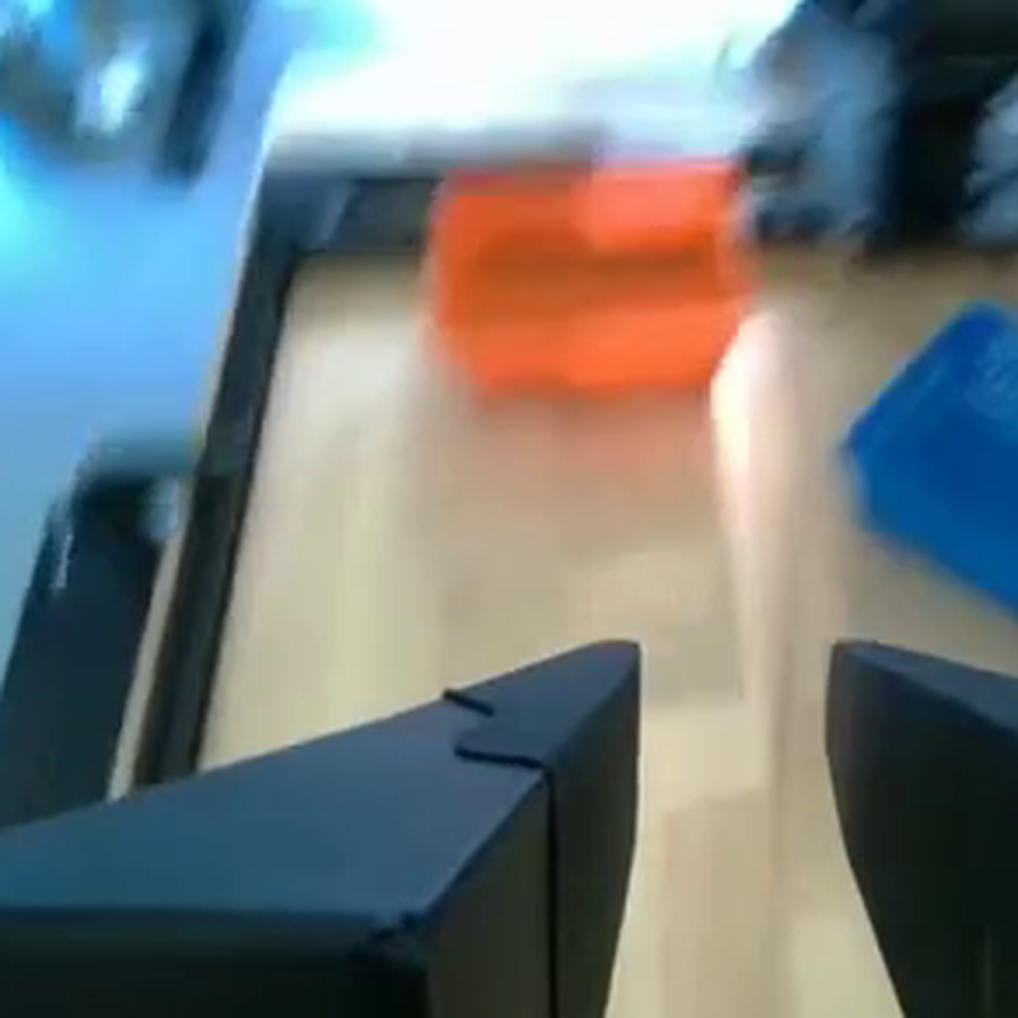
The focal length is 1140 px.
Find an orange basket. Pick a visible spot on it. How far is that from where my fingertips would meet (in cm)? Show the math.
Where the fingertips would meet: pixel (741, 706), depth ≈ 11.0 cm
Orange basket: pixel (582, 274), depth ≈ 63.8 cm
Forward = object depth − fingertip depth = 63.8 − 11.0 = 52.8 cm
Right of the fingertips ≈ -4.0 cm
Down from the fingertips ≈ -15.0 cm
Straight-line distance = √(forward² + right² + down²) = √(52.8² + (-4.0)² + (-15.0)²) = 55.0 cm
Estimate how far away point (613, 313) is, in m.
0.614
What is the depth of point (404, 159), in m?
0.696
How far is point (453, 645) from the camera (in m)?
0.525
